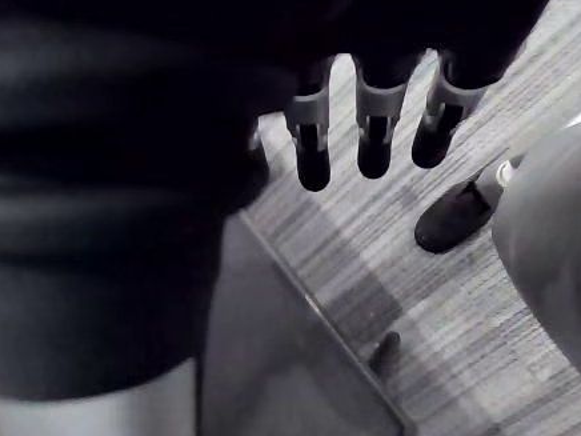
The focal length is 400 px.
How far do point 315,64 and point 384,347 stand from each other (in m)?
0.582

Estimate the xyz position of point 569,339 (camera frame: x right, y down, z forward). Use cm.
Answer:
(9.3, 4.0, 12.3)

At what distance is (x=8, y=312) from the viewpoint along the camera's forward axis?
0.069 metres

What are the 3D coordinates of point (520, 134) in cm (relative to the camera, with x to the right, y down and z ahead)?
(31.3, -11.5, 53.8)

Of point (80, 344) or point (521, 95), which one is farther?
point (521, 95)

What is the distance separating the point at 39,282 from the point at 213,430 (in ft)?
0.734

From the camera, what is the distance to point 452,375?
1.848 ft

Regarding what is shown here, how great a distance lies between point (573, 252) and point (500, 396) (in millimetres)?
526

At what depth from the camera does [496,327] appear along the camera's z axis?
0.540 meters

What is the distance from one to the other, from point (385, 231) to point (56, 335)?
22.16 inches

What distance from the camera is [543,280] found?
0.138 m

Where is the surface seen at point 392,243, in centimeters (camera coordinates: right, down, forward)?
(15.5, 3.9, 59.9)

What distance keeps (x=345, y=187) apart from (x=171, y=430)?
0.557m

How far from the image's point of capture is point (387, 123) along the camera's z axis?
0.462 ft

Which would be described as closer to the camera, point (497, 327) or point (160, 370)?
point (160, 370)

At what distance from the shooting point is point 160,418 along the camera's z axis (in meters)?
0.083

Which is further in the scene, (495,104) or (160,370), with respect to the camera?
(495,104)

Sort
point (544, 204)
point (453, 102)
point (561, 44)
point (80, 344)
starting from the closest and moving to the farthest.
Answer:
point (80, 344), point (453, 102), point (544, 204), point (561, 44)

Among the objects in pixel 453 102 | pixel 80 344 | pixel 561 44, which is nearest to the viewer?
pixel 80 344

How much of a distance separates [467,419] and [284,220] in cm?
41.5

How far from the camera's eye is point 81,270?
6.8 centimetres

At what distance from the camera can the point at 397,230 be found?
0.596 m

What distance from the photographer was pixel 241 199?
85 mm
